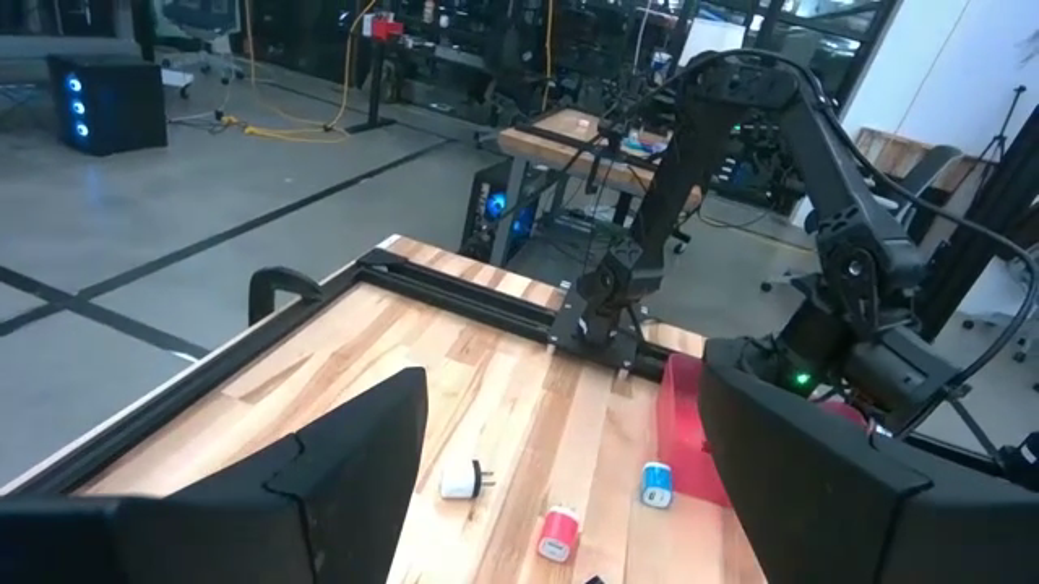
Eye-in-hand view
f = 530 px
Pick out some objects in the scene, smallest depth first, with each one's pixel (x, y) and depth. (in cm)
white power adapter: [461, 480], 51.0 cm
red plastic bin: [682, 445], 55.5 cm
black computer tower: [486, 208], 270.3 cm
black computer tower: [104, 104], 314.3 cm
yellow extension cord: [296, 135], 447.4 cm
red power adapter: [382, 30], 462.7 cm

